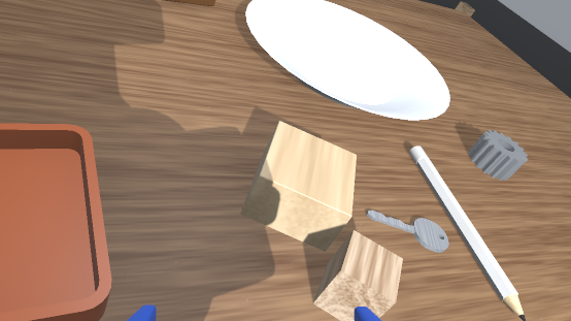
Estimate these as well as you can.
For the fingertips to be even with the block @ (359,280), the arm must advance 0.052 m.
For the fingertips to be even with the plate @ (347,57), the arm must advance 0.303 m.
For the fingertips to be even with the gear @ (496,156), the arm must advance 0.212 m.
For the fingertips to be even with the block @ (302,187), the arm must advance 0.087 m.
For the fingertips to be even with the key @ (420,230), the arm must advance 0.130 m.
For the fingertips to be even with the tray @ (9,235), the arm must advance 0.046 m.
